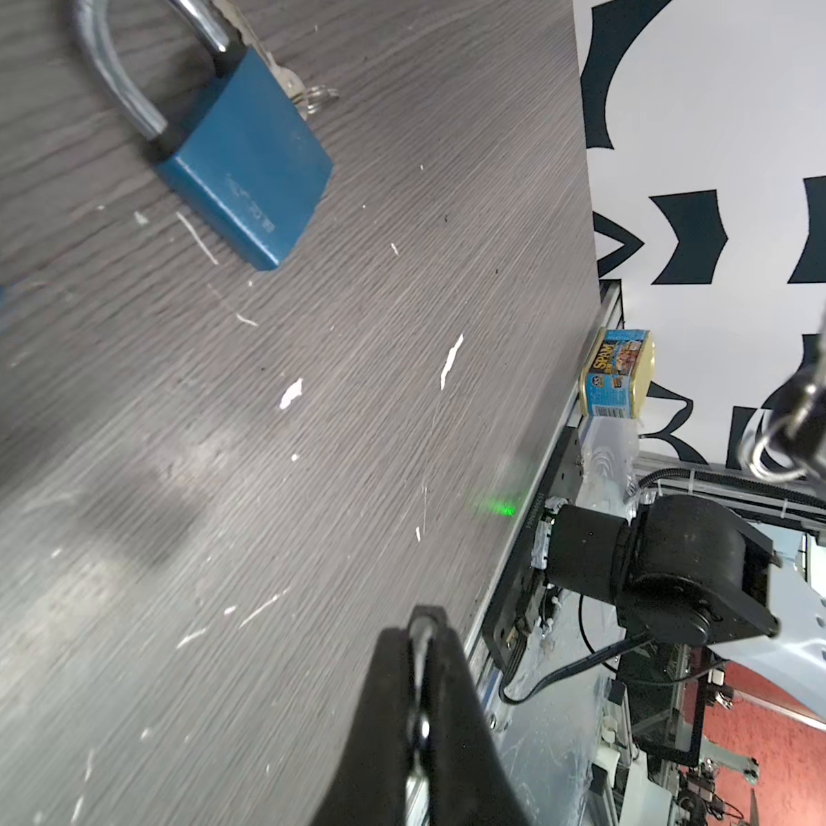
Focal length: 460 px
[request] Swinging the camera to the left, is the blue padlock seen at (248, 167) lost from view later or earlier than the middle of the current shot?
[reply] later
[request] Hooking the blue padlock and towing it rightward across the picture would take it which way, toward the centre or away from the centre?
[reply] toward the centre
